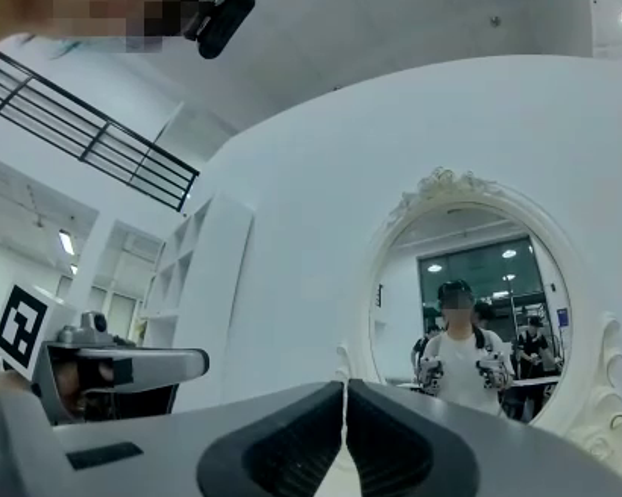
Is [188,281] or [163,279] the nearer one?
[188,281]

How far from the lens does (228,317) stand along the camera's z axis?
1077mm

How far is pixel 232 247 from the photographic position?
1.206 meters

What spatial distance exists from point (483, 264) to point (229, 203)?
3.953 ft

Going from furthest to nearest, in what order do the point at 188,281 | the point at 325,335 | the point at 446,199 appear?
the point at 188,281, the point at 325,335, the point at 446,199

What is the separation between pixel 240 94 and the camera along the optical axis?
4.544 metres

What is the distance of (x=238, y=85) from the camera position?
4368mm

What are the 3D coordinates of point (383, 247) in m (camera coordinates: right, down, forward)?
(0.195, -0.004, 0.605)

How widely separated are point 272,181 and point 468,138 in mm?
1052

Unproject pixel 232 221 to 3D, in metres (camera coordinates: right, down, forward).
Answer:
(-0.422, -0.145, 1.247)

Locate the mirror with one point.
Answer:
(478, 312)

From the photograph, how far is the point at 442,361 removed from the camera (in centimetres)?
41.8

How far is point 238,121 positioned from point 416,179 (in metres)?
5.622

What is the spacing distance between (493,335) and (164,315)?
52.16 inches

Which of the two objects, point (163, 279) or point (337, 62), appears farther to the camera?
point (337, 62)

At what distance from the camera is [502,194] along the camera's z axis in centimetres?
41.3

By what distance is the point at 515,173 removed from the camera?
419 millimetres

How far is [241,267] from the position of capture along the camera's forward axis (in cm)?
119.3
